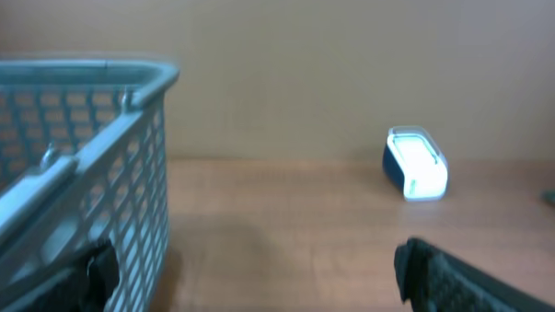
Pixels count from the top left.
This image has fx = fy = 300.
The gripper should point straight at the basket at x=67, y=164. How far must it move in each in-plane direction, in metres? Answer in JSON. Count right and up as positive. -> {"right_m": -0.093, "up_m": 0.001}
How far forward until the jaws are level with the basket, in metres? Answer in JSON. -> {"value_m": 0.055}
